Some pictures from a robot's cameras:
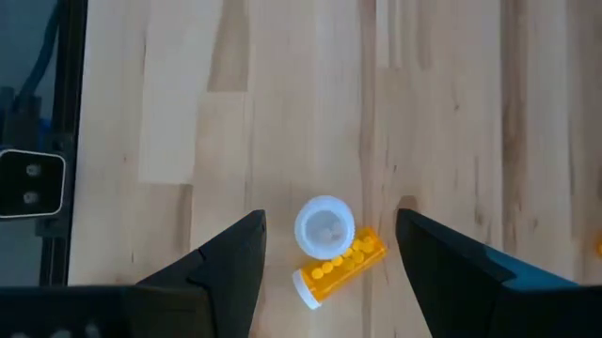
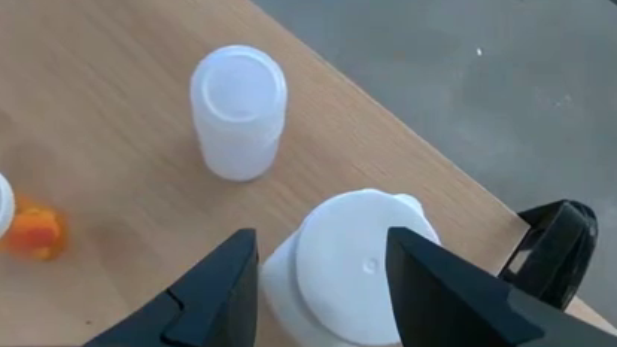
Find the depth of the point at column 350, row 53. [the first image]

22 centimeters

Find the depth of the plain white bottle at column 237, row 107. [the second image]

15 centimeters

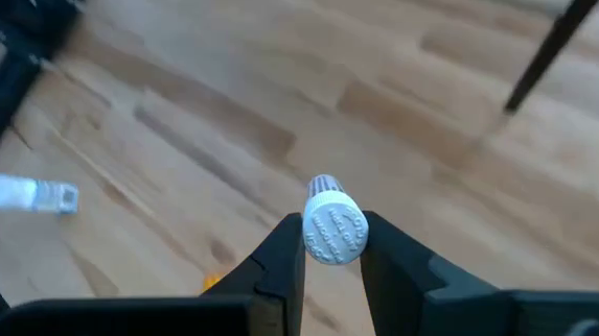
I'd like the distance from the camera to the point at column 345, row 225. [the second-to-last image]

12 centimeters

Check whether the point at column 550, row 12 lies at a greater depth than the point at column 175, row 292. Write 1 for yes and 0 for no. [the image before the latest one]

1

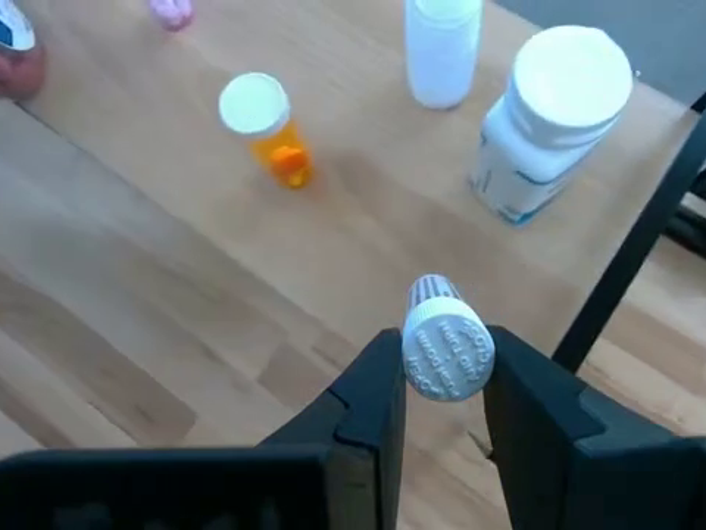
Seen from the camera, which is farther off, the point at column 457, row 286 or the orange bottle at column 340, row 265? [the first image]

The orange bottle at column 340, row 265

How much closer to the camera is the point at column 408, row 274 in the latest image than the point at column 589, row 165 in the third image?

5 centimeters

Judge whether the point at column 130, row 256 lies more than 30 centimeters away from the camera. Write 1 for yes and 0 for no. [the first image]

0

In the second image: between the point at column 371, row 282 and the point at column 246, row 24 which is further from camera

The point at column 246, row 24

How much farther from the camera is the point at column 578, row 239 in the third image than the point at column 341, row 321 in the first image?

6 centimeters

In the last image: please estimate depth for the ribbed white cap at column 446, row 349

9 centimeters

